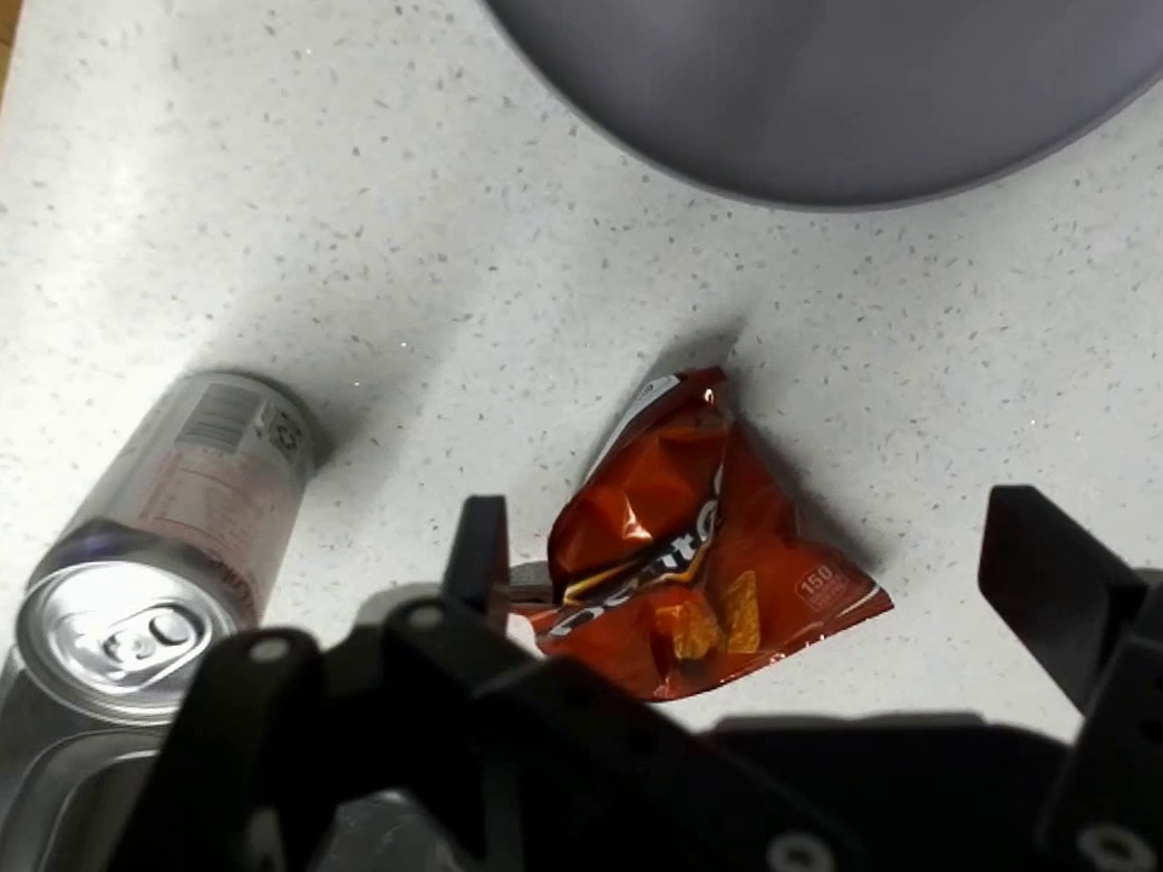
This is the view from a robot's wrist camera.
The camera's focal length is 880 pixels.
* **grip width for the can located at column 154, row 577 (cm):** 5.5
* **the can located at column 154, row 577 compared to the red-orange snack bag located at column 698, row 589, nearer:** can
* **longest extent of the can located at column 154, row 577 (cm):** 11.2
